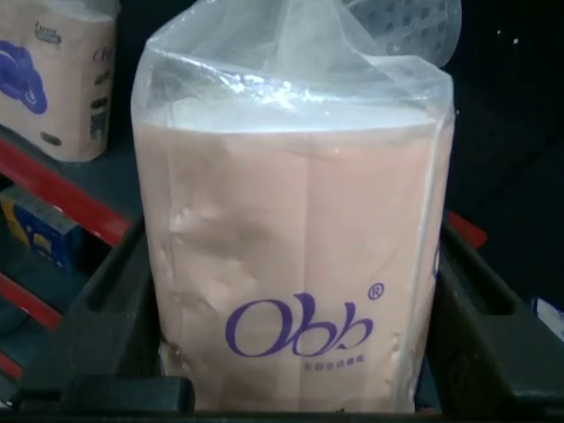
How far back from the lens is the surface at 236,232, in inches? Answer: 2.9
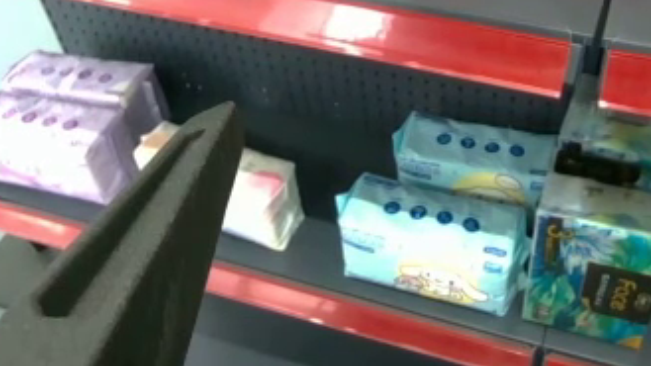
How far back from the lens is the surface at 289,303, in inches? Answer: 30.8
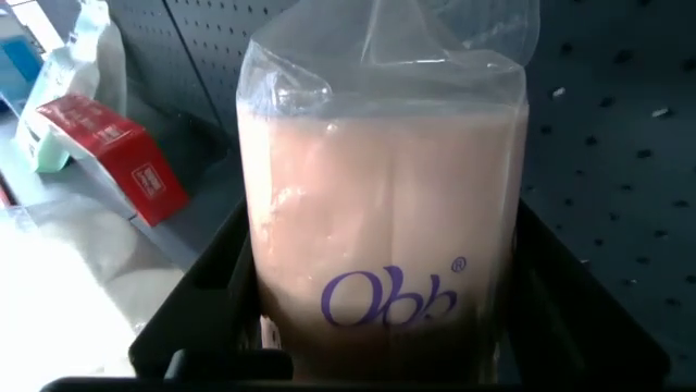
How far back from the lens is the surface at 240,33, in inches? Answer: 16.1
